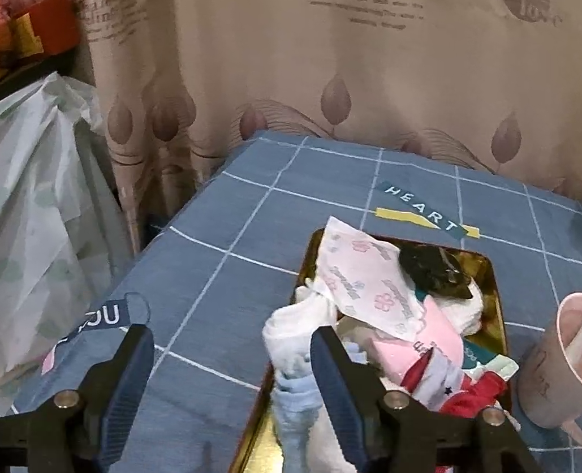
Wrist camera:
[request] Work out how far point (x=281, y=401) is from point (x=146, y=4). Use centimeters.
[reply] 61.7 cm
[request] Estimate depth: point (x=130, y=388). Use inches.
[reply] 3.3 in
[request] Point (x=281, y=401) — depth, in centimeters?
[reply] 18.2 cm
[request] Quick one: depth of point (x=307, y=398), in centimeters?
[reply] 17.9 cm
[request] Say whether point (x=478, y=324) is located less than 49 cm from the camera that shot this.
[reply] Yep
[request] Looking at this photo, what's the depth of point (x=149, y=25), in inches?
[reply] 19.4 in
